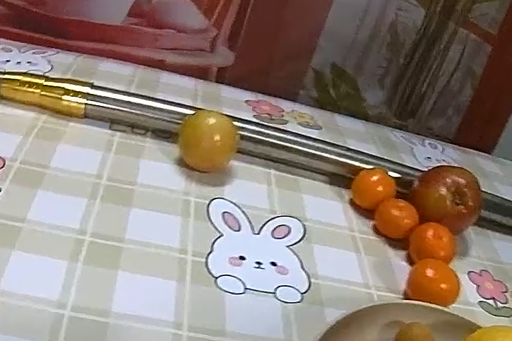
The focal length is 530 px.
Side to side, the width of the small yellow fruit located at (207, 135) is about 45 millimeters.
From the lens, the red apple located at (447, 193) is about 397 millimeters away.
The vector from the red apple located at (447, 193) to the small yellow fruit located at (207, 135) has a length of 196 millimeters.
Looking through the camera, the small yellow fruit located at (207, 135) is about 382 millimeters away.
